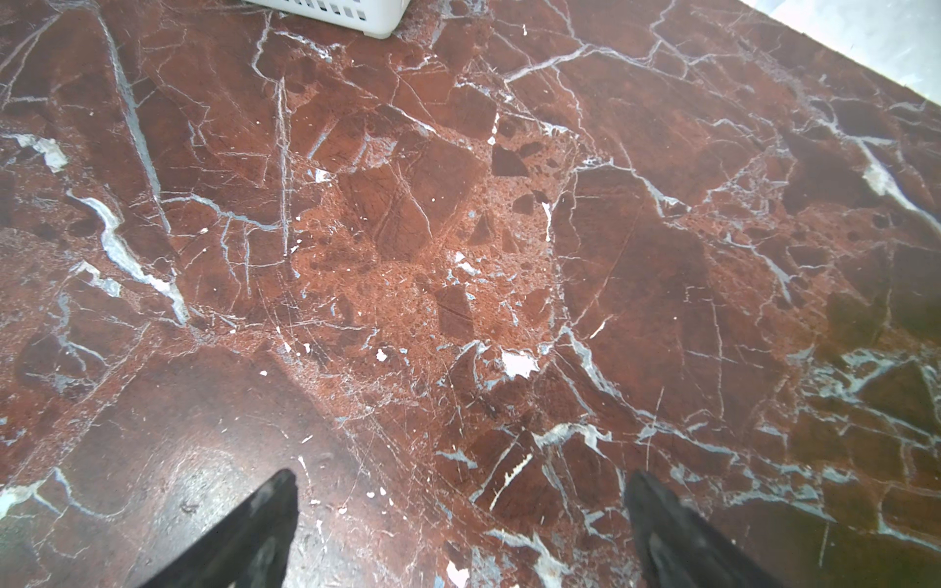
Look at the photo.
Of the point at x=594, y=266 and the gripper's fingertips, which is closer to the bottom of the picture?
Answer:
the gripper's fingertips
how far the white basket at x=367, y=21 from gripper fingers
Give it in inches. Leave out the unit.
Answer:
11.8
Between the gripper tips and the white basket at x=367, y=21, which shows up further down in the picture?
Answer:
the gripper tips
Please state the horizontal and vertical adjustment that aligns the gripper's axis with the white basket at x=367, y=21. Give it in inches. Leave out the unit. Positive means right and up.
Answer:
[-2.6, 5.9]
